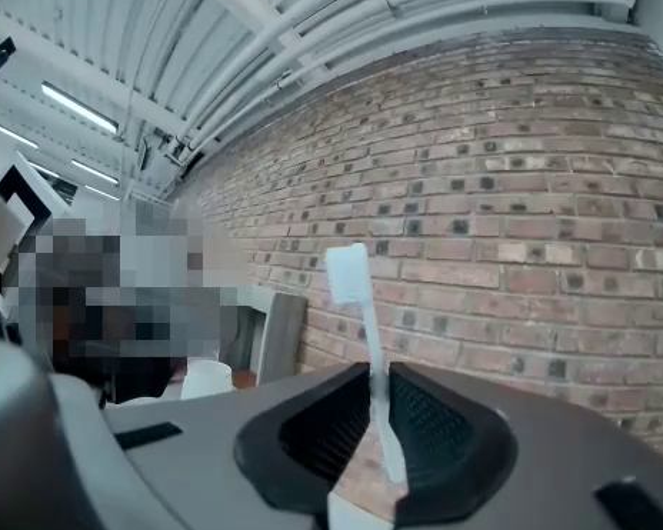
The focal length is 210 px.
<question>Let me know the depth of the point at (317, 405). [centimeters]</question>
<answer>Roughly 6.8 centimeters.</answer>
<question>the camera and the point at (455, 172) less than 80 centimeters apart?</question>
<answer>Yes.</answer>
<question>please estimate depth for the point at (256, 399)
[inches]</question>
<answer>Roughly 2.6 inches.</answer>
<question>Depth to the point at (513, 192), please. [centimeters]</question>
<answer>Roughly 36.6 centimeters.</answer>
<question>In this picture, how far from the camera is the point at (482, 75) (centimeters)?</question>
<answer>Roughly 46.3 centimeters.</answer>
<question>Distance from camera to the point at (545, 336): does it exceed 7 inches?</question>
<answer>Yes.</answer>
